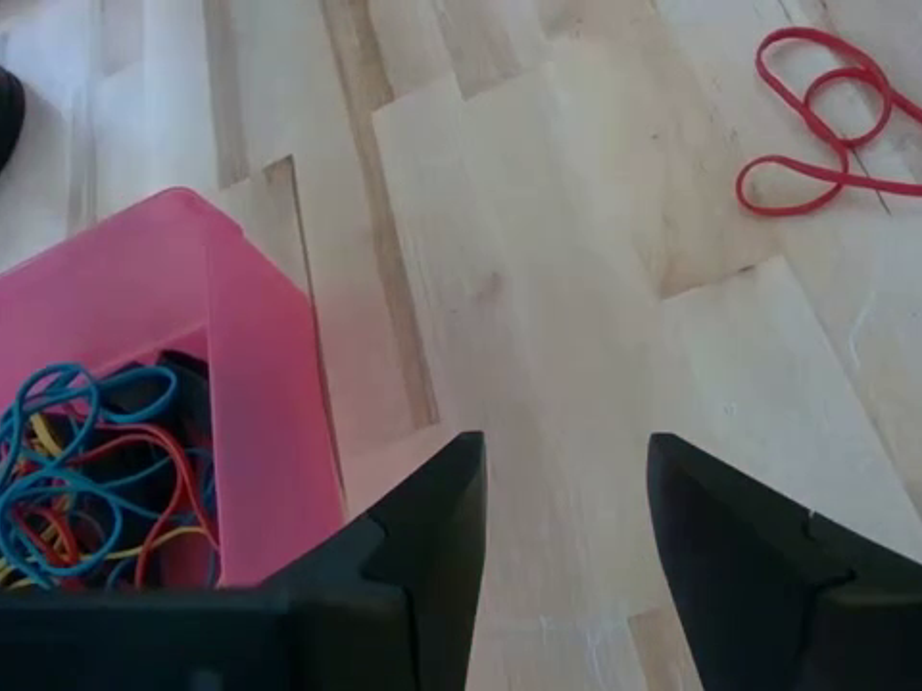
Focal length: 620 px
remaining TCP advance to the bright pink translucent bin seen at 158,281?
Approx. 0.148m.
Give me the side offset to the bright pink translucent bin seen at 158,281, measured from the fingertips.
0.154m to the left.
